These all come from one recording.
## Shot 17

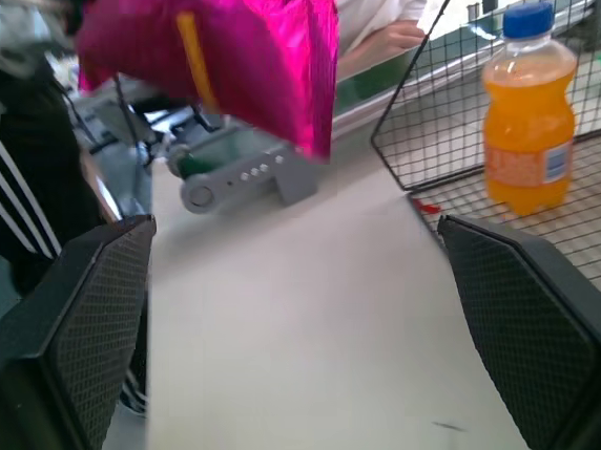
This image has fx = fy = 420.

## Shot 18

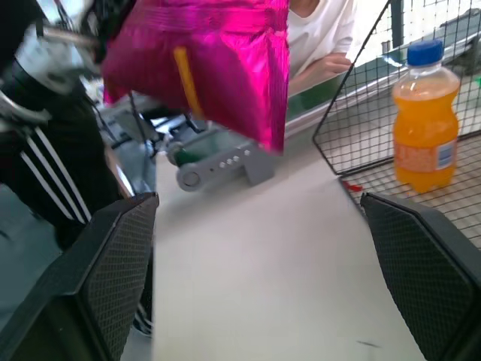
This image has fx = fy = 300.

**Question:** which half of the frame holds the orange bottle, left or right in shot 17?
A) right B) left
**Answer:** A

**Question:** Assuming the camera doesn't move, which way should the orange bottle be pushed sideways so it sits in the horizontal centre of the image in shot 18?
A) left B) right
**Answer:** A

